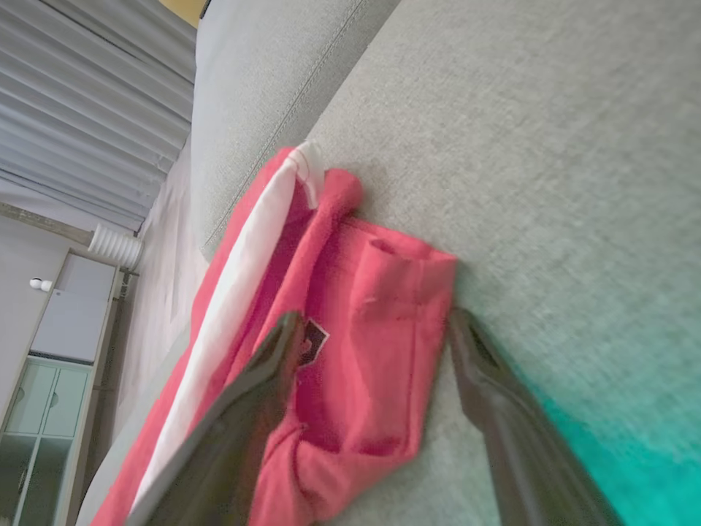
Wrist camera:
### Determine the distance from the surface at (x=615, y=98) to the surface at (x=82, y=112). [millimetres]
roughly 4044 mm

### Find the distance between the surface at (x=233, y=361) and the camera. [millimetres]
roughly 144 mm

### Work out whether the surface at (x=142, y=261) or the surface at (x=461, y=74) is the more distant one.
the surface at (x=142, y=261)

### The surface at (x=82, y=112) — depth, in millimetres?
roughly 3164 mm

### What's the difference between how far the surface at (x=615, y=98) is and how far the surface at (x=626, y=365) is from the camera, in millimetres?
roughly 22 mm

